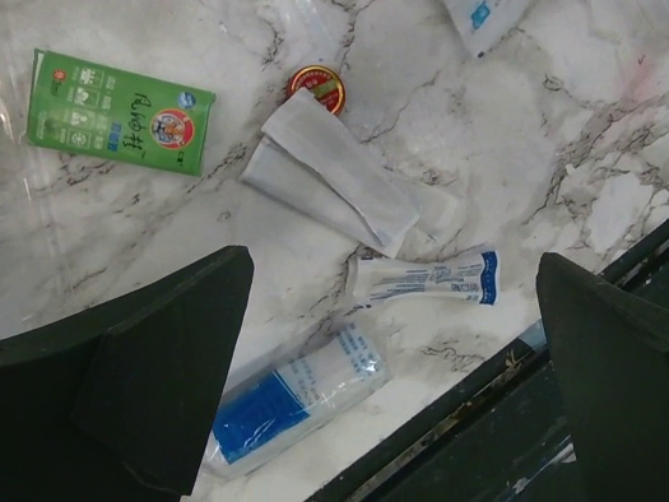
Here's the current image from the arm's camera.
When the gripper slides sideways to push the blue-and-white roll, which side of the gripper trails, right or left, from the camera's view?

Right.

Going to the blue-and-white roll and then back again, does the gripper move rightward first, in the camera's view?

No.

